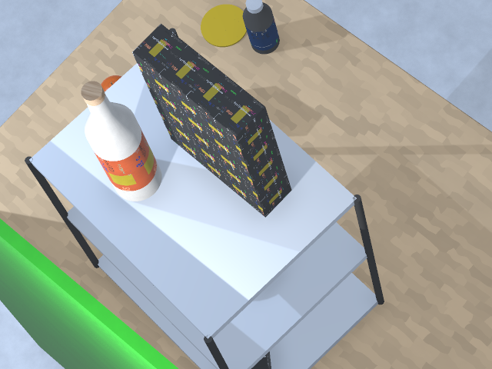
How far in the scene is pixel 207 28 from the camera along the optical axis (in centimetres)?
318.1

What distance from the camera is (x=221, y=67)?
3148 millimetres

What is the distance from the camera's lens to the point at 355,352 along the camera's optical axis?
2.89 m

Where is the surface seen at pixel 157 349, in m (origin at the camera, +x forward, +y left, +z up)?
(2.943, 0.154, -0.289)

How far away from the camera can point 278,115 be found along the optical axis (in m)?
3.09

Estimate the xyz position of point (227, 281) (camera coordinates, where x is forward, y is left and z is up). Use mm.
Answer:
(2475, 27, -144)

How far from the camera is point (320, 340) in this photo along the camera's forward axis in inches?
113.81

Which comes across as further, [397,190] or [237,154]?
[397,190]

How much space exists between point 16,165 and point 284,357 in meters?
0.64

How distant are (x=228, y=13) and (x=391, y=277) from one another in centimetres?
62.0

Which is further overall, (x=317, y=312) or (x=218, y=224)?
(x=317, y=312)

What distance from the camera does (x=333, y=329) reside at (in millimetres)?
2895

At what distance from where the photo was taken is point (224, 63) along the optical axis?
10.333 feet

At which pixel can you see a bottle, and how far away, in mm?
(260, 27), 3051 mm

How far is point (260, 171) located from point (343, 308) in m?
0.59

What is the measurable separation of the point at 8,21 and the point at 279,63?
52.70 inches

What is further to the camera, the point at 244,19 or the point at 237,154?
the point at 244,19

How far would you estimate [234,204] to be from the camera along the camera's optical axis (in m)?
2.52

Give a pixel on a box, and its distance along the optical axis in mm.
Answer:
(214, 119), 2264 mm
